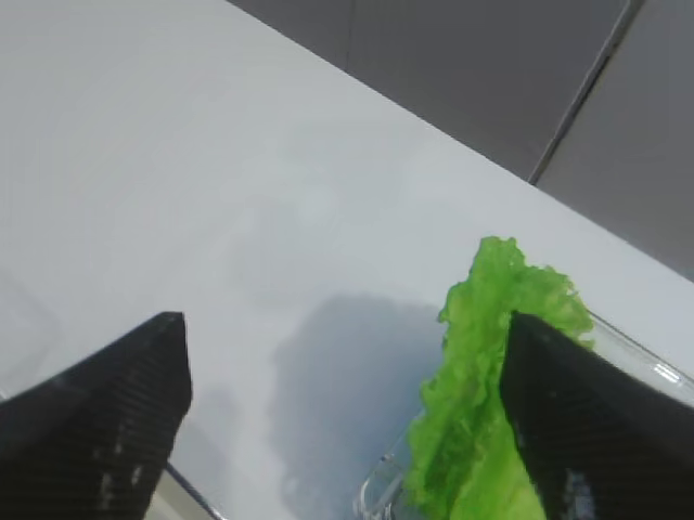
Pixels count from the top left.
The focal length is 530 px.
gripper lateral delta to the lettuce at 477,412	Right: 0.05 meters
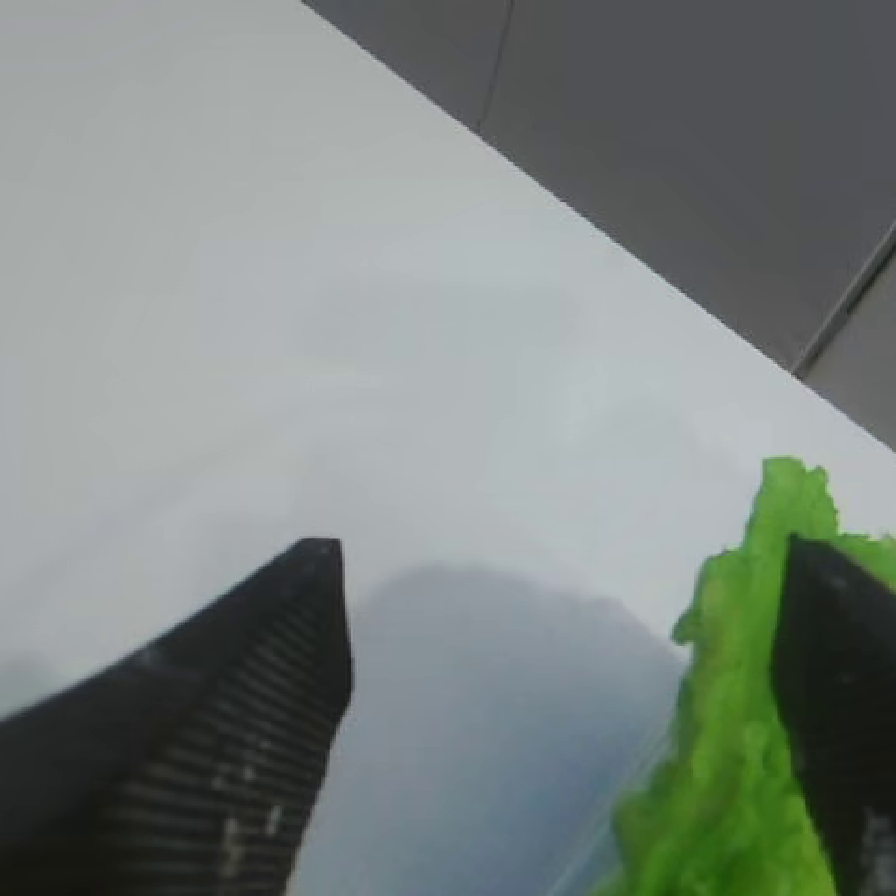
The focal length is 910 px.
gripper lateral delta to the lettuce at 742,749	Right: 0.03 meters
